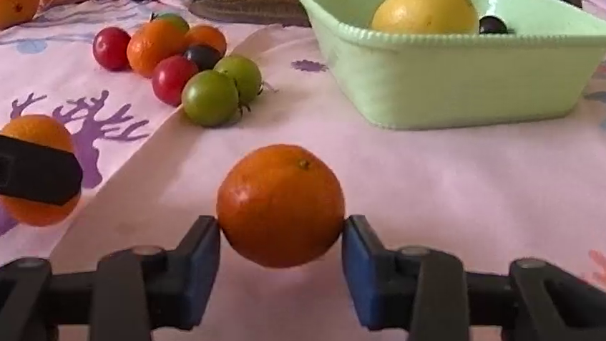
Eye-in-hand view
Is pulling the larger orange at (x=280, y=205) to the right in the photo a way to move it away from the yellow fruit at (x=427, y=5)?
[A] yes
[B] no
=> [B]
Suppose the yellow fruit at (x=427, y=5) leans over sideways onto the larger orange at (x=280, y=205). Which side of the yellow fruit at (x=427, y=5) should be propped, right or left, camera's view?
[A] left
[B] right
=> [A]
